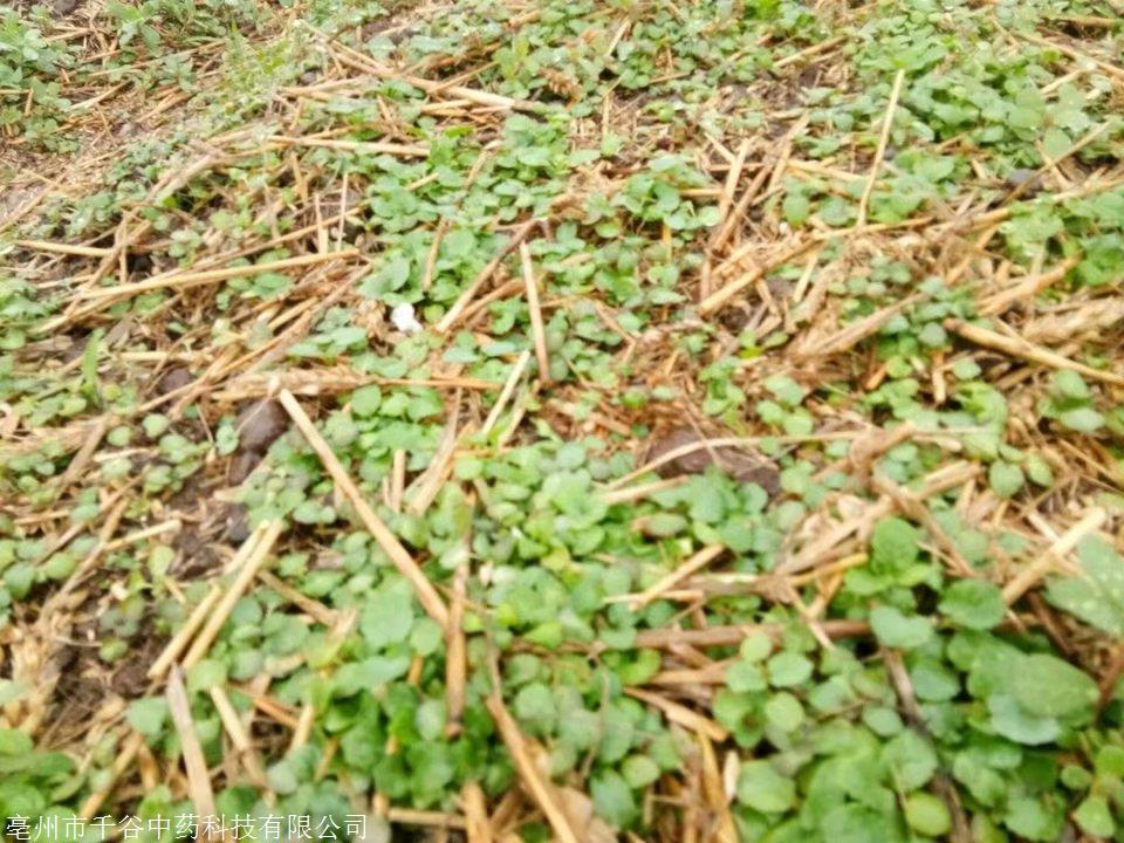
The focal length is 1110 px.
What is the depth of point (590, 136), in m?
0.843
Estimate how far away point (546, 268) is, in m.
0.736
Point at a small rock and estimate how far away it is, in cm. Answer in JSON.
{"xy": [713, 457], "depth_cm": 62.0}
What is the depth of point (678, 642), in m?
0.558
